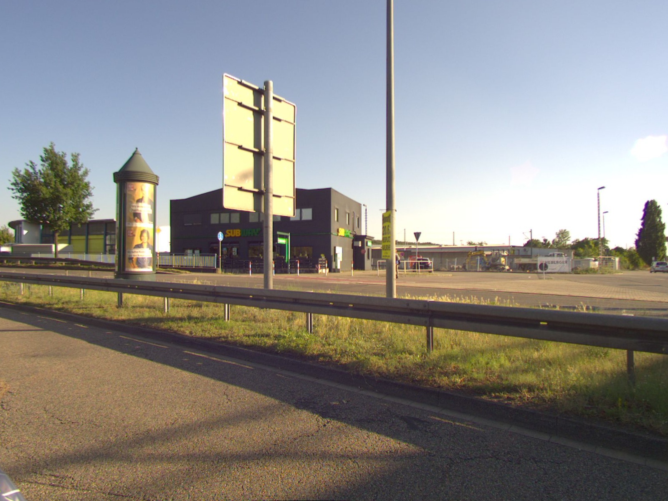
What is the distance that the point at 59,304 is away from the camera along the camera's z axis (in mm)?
10537

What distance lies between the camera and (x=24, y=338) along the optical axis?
23.5 ft

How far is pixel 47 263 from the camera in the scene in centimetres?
3936

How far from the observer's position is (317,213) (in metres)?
37.2

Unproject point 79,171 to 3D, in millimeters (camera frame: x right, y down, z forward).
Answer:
(-21622, -6514, 33972)

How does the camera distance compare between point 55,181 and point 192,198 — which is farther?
point 192,198

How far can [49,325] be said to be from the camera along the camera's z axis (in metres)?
8.52

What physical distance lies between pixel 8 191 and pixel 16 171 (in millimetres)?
1670

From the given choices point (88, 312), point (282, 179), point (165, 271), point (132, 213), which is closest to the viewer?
point (88, 312)

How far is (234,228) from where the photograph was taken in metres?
40.1

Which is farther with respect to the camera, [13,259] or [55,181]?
[13,259]

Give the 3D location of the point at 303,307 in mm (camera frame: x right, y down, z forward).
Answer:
(-453, 807, 6020)

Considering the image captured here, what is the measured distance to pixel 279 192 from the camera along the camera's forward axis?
35.6 feet

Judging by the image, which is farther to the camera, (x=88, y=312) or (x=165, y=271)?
(x=165, y=271)

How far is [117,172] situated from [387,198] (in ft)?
39.9

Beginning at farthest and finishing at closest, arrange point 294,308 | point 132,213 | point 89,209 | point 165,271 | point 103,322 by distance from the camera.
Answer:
1. point 89,209
2. point 165,271
3. point 132,213
4. point 103,322
5. point 294,308

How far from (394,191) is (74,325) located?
282 inches

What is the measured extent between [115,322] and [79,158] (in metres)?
32.4

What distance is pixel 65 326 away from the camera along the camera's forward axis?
8250 mm

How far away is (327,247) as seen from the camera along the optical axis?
36.9 m

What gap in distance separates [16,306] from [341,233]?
30.3 metres

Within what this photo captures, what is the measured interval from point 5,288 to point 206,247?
84.9 ft

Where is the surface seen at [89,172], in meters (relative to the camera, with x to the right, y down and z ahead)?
(-21.24, -6.59, 34.77)
